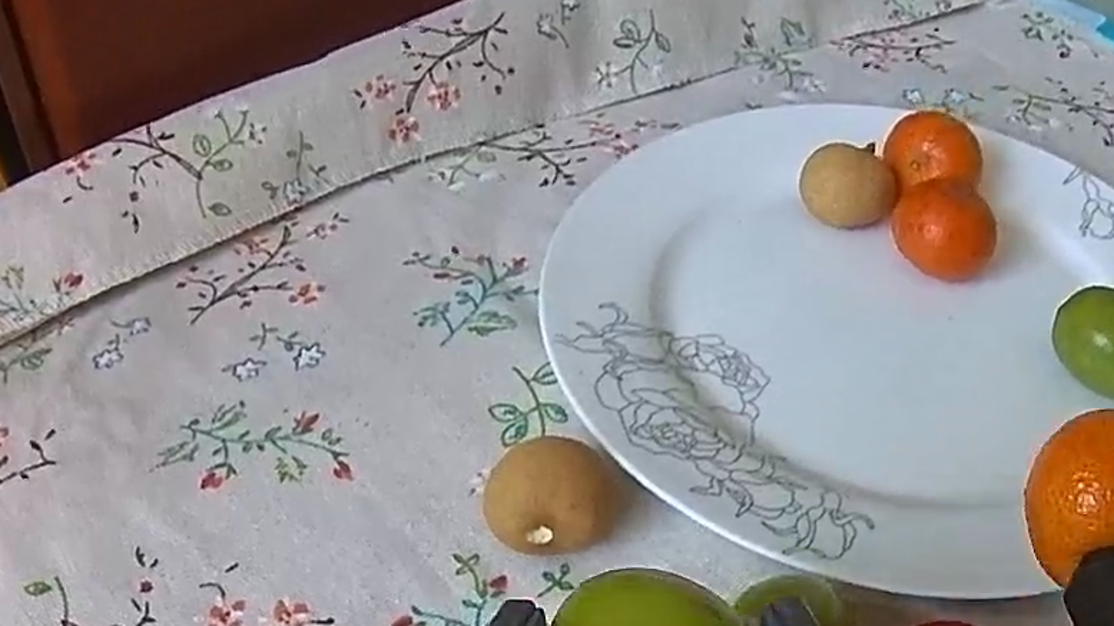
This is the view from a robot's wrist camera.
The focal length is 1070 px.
Input: The brown round fruit at pixel (553, 492): how wide, in cm? A rough figure will do. Spell it out.
Output: three centimetres
Input: Which is further off, the white plate at pixel (846, 414) or the brown round fruit at pixel (553, 492)?
Output: the white plate
Input: Not the pixel distance, the real one: how far is the white plate at pixel (846, 414) from the brown round fruit at pixel (553, 492), in cm? A rough figure will do. Spell it out.
Output: eight centimetres
